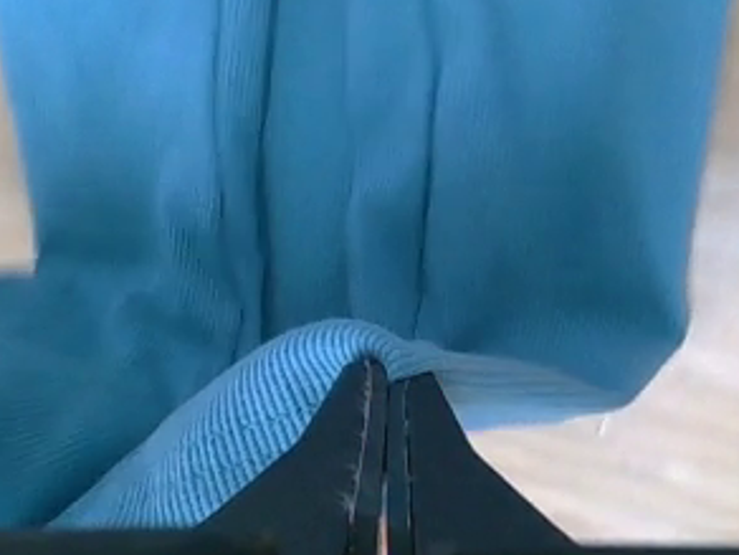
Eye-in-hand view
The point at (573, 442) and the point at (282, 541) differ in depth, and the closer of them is the point at (282, 541).
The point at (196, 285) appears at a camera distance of 26 cm.
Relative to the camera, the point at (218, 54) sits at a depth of 24 cm.
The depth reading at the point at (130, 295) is 26 cm.
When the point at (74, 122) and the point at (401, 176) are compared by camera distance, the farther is the point at (74, 122).
